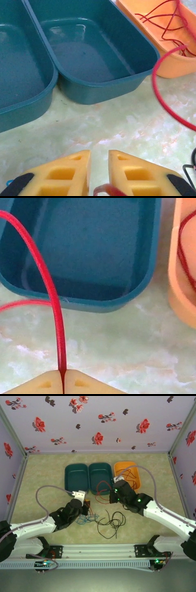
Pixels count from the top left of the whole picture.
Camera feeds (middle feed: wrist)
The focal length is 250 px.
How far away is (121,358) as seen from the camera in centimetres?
27.3

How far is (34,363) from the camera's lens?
0.897 feet

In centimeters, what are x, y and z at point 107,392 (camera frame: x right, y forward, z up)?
(0.3, 7.5, -2.9)

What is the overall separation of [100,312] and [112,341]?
0.035 meters

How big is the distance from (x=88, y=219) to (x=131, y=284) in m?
0.111

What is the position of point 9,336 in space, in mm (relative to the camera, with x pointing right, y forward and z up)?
(-106, 285, -49)

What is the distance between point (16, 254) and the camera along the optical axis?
288 mm

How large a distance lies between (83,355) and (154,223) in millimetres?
156

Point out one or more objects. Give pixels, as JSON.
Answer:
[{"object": "orange tray", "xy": [176, 248]}, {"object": "red cable", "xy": [38, 256]}]

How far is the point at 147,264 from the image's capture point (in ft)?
0.786

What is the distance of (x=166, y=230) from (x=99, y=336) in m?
0.158

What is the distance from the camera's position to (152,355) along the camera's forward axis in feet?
0.895

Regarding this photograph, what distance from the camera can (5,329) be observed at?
28.8cm

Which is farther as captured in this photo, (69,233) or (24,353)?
(69,233)

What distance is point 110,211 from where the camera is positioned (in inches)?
13.12

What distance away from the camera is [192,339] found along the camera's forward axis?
0.277 m
